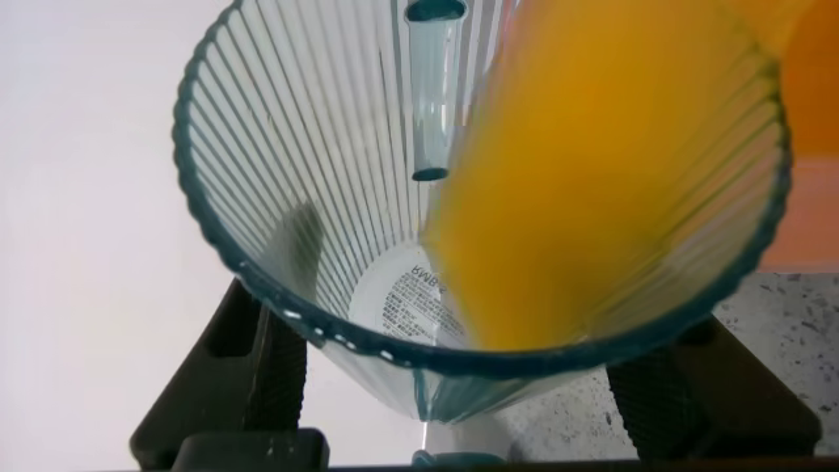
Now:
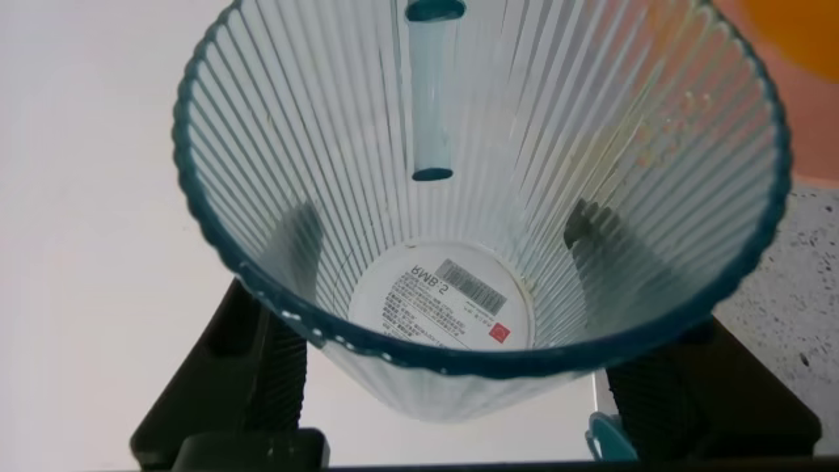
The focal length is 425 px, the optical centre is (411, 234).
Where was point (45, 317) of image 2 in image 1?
out of view
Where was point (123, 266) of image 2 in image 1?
out of view
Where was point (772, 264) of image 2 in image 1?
hidden
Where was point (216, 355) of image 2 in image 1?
on the gripper
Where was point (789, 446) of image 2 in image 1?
on the gripper
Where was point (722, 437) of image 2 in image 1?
on the gripper
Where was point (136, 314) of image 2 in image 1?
out of view
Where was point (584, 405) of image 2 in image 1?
[412, 440]
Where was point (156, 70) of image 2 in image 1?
out of view
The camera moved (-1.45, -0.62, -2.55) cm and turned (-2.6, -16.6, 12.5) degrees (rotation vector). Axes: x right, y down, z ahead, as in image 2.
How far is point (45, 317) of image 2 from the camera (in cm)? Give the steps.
Same point in image 1: out of view, so can't triangulate
Estimated depth ≈ 36.3 cm
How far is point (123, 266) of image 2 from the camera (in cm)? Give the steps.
Same point in image 1: out of view, so can't triangulate
Estimated depth ≈ 36.4 cm
